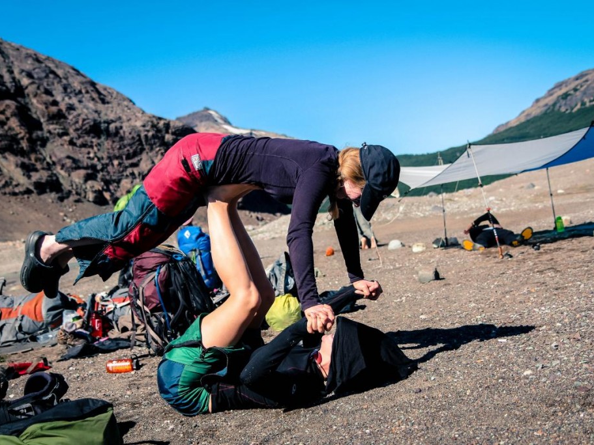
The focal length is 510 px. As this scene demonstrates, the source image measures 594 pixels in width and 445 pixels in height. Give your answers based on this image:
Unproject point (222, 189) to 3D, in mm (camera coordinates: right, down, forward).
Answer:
(-516, -231, 3578)

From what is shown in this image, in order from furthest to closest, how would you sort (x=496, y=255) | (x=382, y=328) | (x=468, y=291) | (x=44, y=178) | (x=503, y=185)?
(x=44, y=178) → (x=503, y=185) → (x=496, y=255) → (x=468, y=291) → (x=382, y=328)

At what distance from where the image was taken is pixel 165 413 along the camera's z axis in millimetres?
3695

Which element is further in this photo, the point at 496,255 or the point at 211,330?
the point at 496,255

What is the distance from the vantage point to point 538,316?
14.6ft

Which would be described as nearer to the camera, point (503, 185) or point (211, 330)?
point (211, 330)

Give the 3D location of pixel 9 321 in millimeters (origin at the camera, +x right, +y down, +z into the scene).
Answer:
(-3790, 1307, 6872)

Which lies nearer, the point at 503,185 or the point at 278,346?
the point at 278,346

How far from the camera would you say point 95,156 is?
47.7 m

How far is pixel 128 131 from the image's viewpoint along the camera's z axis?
164ft

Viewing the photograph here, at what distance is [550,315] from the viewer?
4.42 m

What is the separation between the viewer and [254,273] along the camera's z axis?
377 cm

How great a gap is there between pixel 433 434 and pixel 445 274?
5.53 metres

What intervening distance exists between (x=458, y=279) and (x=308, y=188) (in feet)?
16.5

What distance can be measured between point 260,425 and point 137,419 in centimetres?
96

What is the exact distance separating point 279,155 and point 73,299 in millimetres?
5212

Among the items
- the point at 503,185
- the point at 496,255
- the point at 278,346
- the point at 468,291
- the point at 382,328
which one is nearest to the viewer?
the point at 278,346

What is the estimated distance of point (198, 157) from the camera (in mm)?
3422

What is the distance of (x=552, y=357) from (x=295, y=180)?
6.92ft

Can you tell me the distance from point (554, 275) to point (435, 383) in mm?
3621

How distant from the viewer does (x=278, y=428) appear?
317 centimetres

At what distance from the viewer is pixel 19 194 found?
133ft

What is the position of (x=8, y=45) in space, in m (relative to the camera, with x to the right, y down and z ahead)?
(-27.82, -17.03, 50.22)
